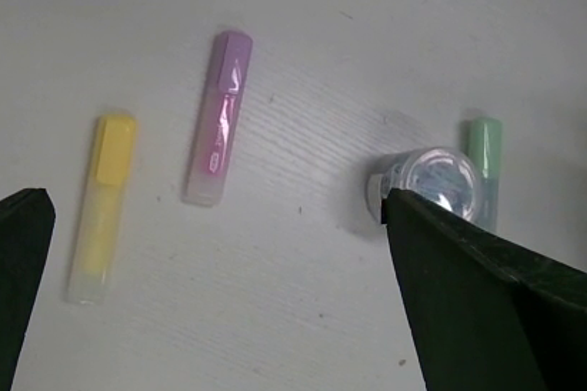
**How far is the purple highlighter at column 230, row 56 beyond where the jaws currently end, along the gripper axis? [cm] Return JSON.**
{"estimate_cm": 19.6}

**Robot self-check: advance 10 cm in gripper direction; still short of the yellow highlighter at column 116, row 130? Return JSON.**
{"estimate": true}

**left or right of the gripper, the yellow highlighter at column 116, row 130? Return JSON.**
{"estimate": "left"}

